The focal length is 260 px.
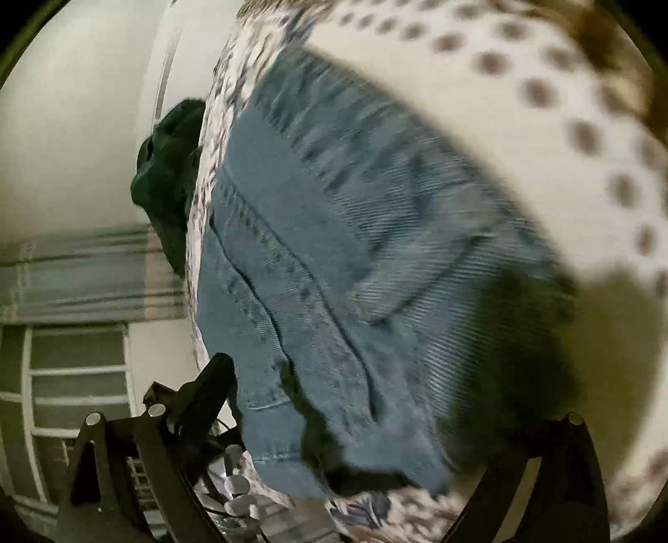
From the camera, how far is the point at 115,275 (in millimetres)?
1521

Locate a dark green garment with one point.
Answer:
(170, 175)

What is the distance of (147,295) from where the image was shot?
1607mm

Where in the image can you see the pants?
(334, 271)

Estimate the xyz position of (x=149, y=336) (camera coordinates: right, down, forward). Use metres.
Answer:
(-1.355, 0.394, 1.517)

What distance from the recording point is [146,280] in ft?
5.449

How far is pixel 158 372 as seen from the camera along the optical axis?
4.688ft

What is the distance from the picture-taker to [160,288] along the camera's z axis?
5.558 ft

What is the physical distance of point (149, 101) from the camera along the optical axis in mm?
910

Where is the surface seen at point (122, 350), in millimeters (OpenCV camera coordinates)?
(-1518, 485, 1347)

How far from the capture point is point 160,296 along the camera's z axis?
5.448ft

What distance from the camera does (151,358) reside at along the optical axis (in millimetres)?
1452
